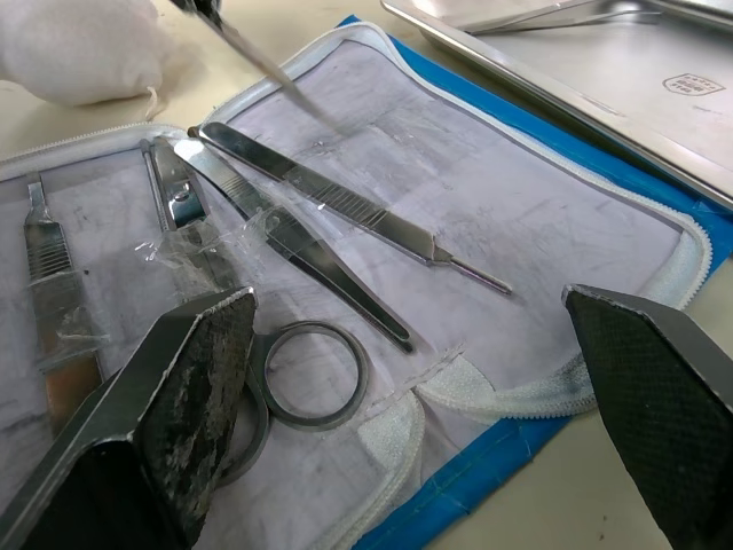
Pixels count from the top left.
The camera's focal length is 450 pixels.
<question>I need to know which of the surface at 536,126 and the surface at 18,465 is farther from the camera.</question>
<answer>the surface at 536,126</answer>
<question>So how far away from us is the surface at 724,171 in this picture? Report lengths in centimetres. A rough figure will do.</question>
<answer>11 cm</answer>
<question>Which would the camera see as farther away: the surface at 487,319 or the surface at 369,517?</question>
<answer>the surface at 487,319</answer>
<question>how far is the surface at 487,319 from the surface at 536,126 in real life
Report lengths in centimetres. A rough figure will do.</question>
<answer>8 cm</answer>
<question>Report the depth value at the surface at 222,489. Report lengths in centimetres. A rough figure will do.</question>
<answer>8 cm</answer>
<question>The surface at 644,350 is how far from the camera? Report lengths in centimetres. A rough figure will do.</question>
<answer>7 cm</answer>
